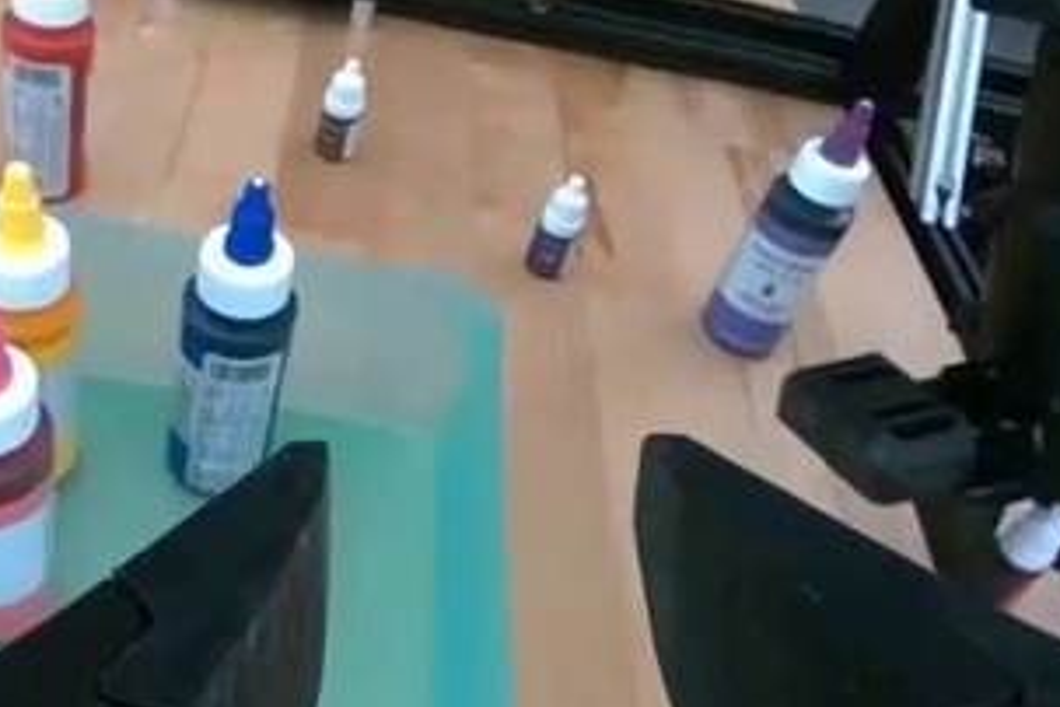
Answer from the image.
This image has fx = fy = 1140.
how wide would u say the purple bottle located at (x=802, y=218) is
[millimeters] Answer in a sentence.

A grasp on the purple bottle located at (x=802, y=218) requires a jaw opening of about 33 millimeters.

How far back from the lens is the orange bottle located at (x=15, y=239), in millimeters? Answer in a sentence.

Measured from the camera, the orange bottle located at (x=15, y=239) is 306 millimeters away.

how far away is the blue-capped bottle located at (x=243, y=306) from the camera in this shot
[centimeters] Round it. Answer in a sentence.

The distance from the camera to the blue-capped bottle located at (x=243, y=306) is 32 centimeters.

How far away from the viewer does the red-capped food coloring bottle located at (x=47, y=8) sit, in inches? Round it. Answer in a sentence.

The depth of the red-capped food coloring bottle located at (x=47, y=8) is 16 inches.

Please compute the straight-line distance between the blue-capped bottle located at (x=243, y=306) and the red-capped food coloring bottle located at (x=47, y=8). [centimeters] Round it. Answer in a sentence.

The distance from the blue-capped bottle located at (x=243, y=306) to the red-capped food coloring bottle located at (x=47, y=8) is 17 centimeters.

